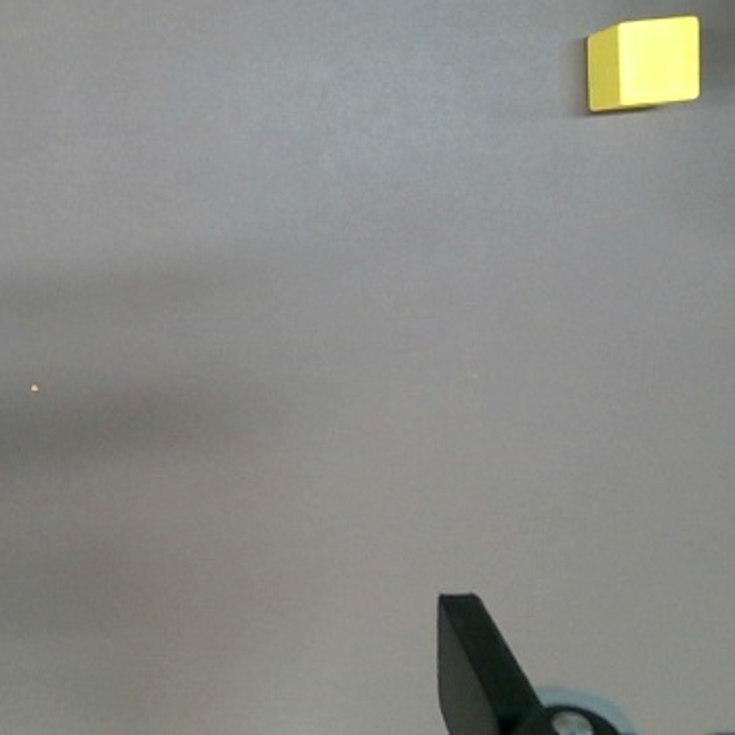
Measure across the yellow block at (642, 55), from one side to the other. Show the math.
True size ≈ 5.3 cm
Opposite edges: (639, 19), (647, 107)
Size in the image = √((647 − 639)² + (107 − 19)²) = 88 px
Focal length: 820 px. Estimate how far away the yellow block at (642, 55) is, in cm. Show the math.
Depth = focal length × true size ÷ size in the image = 820 × 5.3 ÷ 88 = 49.4 cm
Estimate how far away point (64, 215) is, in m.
0.56
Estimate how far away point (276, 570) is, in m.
0.60
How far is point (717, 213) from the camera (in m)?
0.56
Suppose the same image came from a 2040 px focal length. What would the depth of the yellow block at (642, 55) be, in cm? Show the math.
Depth = focal length × true size ÷ size in the image = 2040 × 5.3 ÷ 88 = 122.9 cm
